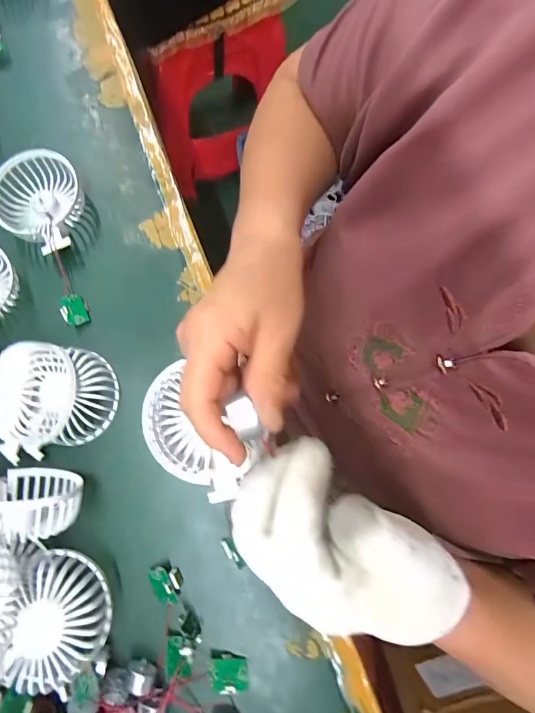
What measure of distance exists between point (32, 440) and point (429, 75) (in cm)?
36.3

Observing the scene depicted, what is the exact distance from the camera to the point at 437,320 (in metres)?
0.222

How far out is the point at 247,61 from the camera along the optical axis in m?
0.898

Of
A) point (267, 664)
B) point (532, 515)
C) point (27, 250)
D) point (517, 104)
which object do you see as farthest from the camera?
point (27, 250)

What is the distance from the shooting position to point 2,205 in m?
0.355

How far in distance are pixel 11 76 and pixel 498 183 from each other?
53.5 cm

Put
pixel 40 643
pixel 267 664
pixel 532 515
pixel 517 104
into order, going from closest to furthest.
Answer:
pixel 517 104 < pixel 532 515 < pixel 40 643 < pixel 267 664

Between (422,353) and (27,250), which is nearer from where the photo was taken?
(422,353)

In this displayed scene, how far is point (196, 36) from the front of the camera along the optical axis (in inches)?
31.11

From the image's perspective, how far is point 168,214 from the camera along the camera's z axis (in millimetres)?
377

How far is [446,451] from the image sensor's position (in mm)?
243

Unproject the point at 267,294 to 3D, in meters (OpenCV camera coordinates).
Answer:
(-0.003, -0.031, 0.192)

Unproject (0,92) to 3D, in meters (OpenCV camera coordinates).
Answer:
(-0.319, -0.314, 0.409)

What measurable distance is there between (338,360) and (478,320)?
0.109 m

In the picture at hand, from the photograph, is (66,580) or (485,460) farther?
(66,580)

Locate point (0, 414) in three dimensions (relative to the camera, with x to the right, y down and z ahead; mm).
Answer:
(-233, 50, 295)

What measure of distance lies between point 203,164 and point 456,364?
109.6cm

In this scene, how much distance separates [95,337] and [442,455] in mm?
325

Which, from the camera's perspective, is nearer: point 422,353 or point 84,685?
point 422,353

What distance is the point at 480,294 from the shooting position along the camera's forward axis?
198 mm

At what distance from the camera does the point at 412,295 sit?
0.227 metres

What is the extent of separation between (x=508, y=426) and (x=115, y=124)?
45.2cm

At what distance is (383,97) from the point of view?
21.7cm
